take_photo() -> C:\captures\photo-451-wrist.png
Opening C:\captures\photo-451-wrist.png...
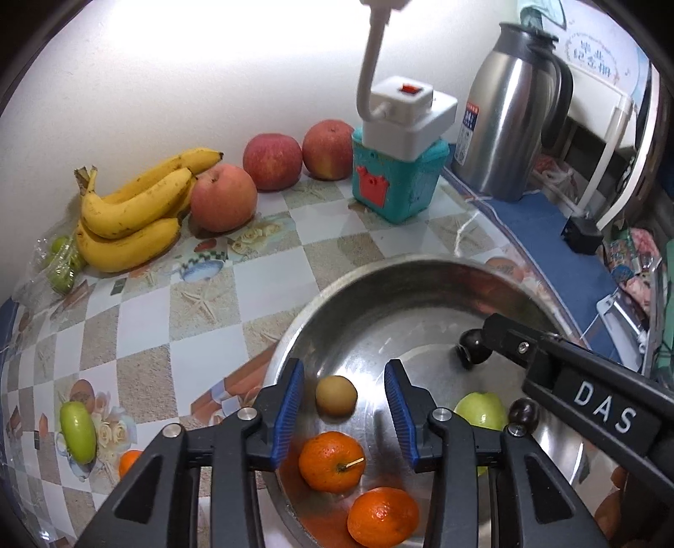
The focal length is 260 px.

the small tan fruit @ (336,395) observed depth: 0.145 metres
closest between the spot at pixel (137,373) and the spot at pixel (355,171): the spot at pixel (137,373)
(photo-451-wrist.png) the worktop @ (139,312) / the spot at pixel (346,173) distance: 0.282 metres
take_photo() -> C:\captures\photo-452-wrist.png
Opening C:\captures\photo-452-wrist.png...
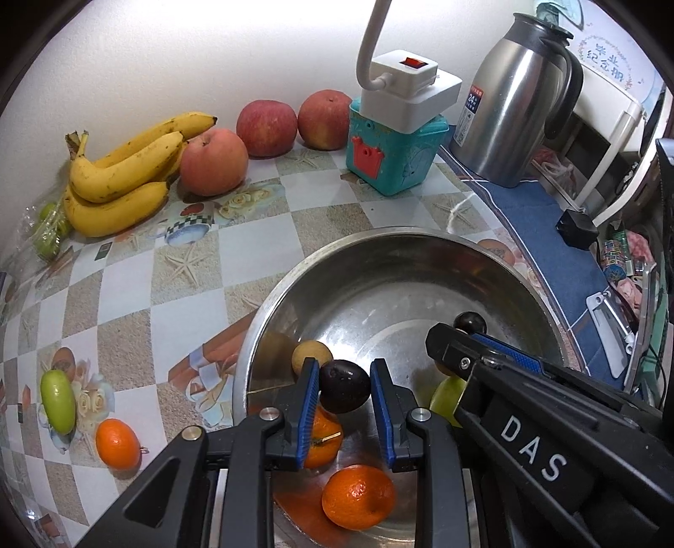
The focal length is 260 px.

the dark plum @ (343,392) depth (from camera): 0.113 metres
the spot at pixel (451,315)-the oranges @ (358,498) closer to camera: the oranges @ (358,498)
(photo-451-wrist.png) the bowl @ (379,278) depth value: 0.182 metres
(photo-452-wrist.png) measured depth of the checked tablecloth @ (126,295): 0.167 metres
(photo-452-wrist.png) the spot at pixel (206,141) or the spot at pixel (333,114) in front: the spot at pixel (206,141)
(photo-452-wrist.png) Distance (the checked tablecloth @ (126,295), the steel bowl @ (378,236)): 0.216 metres
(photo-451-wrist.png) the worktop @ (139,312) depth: 0.190 metres
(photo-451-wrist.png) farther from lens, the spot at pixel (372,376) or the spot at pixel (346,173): the spot at pixel (346,173)
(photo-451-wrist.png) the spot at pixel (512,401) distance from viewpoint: 0.157 metres
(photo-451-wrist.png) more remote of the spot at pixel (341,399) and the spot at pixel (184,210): the spot at pixel (184,210)
